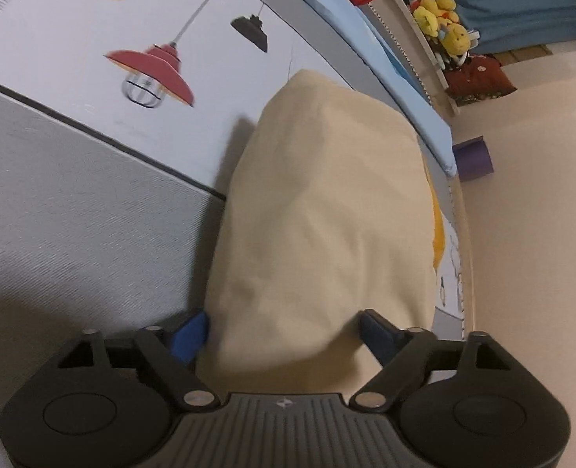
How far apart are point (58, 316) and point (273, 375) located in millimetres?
102

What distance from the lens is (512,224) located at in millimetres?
1076

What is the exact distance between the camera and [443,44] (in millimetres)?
1007

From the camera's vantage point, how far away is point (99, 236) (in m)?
0.119

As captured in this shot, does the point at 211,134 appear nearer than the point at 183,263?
No

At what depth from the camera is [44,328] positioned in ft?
0.293

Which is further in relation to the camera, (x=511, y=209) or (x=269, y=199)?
(x=511, y=209)

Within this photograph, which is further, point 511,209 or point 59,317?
point 511,209

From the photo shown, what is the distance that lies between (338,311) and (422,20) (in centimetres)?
132.0

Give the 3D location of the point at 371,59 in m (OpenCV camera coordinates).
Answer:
(0.197, -0.413, 0.585)

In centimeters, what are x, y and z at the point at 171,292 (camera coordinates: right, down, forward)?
(-6.2, 3.1, 14.5)

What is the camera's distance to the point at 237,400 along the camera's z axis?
59mm

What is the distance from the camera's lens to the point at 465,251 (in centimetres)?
91.2

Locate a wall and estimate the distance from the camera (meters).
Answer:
[537,216], 0.993 meters

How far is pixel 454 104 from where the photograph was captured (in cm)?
122.3

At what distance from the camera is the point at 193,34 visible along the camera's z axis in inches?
7.38

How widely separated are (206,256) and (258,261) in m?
0.049

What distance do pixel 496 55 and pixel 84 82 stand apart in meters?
2.037
